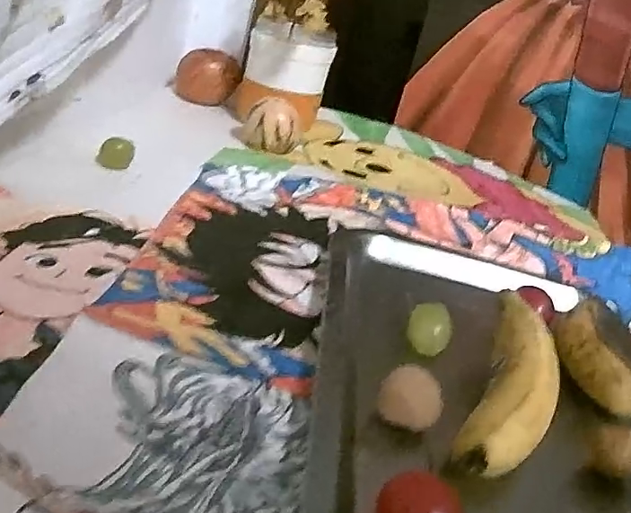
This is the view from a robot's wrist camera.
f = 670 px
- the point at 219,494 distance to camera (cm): 21.5
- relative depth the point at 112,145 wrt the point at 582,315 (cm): 9.6
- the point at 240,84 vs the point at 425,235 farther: point at 240,84
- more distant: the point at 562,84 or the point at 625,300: point at 562,84
